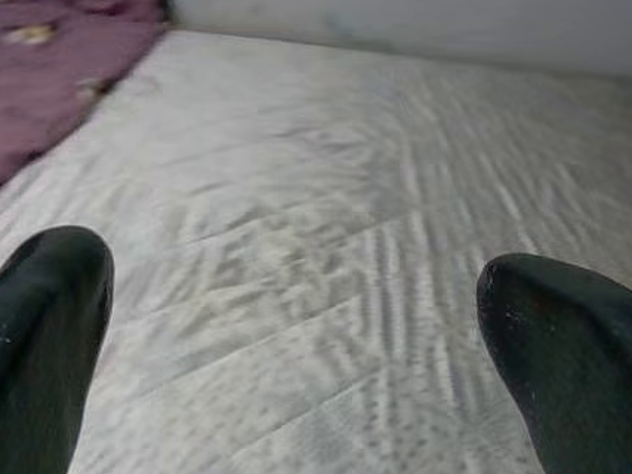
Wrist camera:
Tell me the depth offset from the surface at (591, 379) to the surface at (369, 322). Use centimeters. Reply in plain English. Around 58.1 cm, I think.
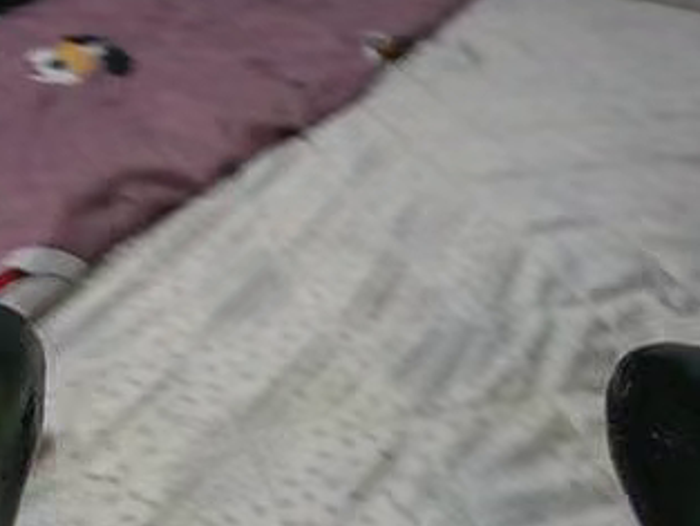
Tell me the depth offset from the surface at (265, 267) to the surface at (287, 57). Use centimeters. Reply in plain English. Around 28.9 cm, I think.
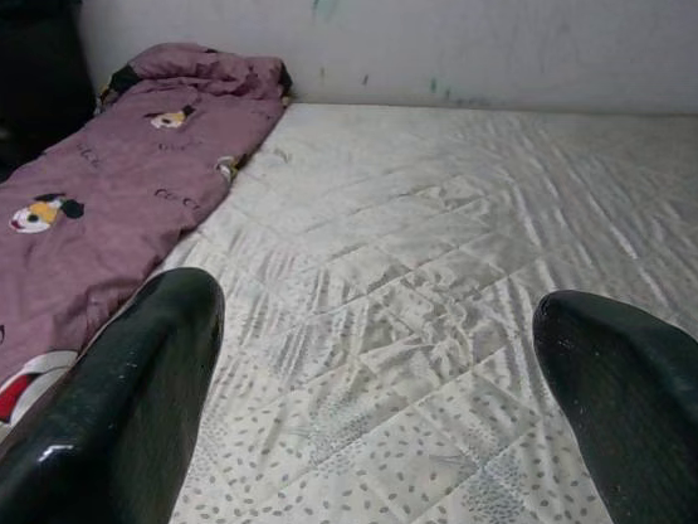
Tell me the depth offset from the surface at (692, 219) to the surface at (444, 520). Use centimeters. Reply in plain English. Around -44.1 cm, I think.
